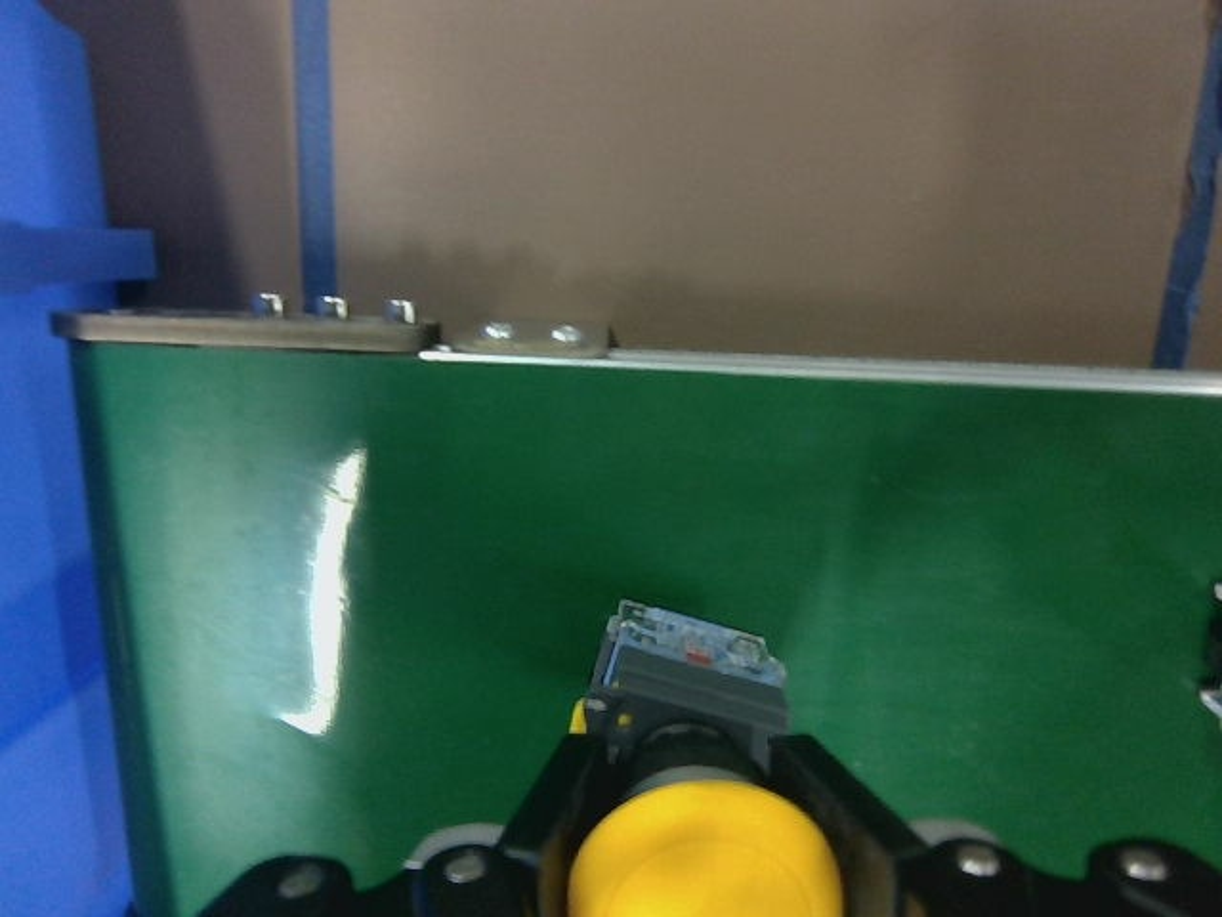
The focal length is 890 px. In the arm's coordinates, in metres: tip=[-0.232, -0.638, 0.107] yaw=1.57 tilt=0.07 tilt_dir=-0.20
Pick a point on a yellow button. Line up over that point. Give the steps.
Yellow button: pixel (701, 849)
Spot straight below the gripper: (673, 676)
Gap right in the image ≈ 0.000 m
Gap up in the image ≈ 0.017 m, after correcting for the viewing angle (in raw pixels, the point is below the landing spot)
Image right, in the arm's axes = (cos(yaw), sin(yaw)) = (cos(1.57), sin(1.57)) = (0.001, 1.000)
Image up, in the arm's axes = (-sin(yaw), cos(yaw)) = (-1.000, 0.001)
Move = gap right × image right + gap up × image up = 0.000 × (0.001, 1.000) + 0.017 × (-1.000, 0.001) = (-0.017, 0.000) m
New position = tip + move = (-0.232, -0.638) + (-0.017, 0.000) = (-0.249, -0.638) m
Distance to move = √((-0.017)² + 0.000²) = 0.017 m
Already lined up (within 0.02 m)? 0.017 < 0.02, so yes
